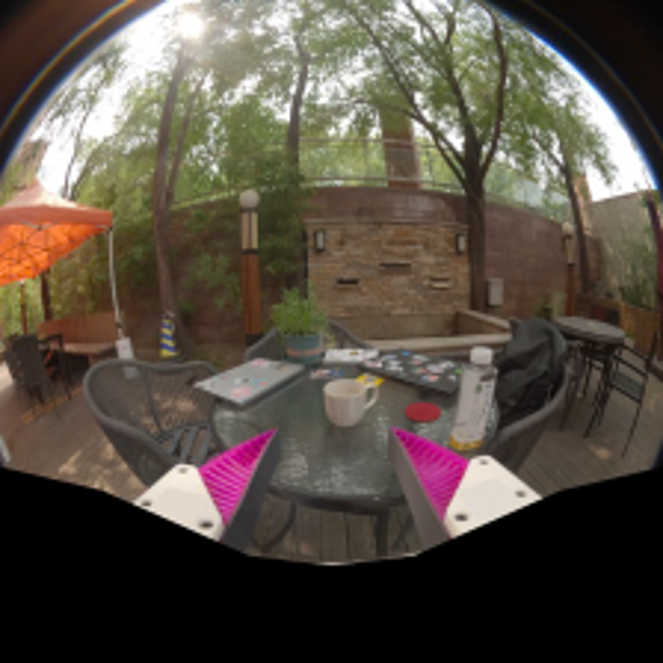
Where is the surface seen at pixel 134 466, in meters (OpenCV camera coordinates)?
(-0.585, 0.401, 0.496)

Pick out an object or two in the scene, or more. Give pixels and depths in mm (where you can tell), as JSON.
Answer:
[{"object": "potted plant", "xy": [300, 318], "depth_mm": 908}, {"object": "stone wall", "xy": [386, 261], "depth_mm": 3500}, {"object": "clear plastic bottle", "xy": [475, 398]}, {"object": "pale cup", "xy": [350, 398], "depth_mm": 507}, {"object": "orange umbrella", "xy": [42, 232]}, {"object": "desk", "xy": [282, 424]}]

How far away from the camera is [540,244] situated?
11.173 feet

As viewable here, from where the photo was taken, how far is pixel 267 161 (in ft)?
9.274

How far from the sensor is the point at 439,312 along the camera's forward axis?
3630 mm

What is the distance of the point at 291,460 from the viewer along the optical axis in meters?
0.418

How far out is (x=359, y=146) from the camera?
3235mm

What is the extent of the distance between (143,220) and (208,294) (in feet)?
4.791

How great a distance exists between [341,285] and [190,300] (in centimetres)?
211.8

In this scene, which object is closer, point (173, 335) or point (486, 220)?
point (173, 335)

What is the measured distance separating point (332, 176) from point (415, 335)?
2.671m

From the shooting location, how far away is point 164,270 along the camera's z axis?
8.705 ft

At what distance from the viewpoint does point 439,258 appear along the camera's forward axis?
3.490 meters

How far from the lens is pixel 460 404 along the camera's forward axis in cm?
42.9

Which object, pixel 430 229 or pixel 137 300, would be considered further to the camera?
pixel 430 229

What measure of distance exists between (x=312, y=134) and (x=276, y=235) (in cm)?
190.4

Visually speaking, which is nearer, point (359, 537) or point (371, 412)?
point (371, 412)

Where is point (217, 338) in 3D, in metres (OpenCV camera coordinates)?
(-1.577, 0.120, 3.287)
